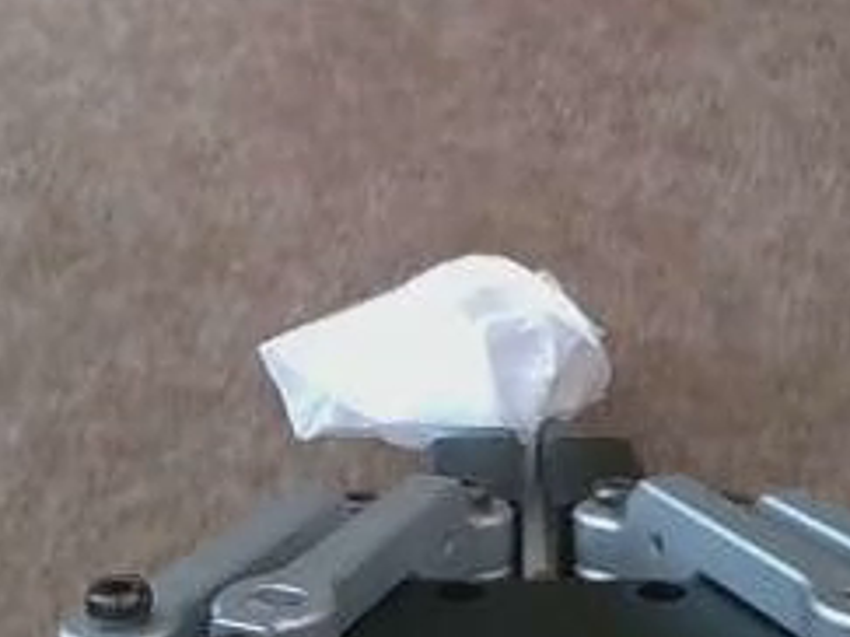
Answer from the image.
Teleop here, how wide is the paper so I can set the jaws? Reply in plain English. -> I'd estimate 25 mm.
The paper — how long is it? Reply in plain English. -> About 48 mm.
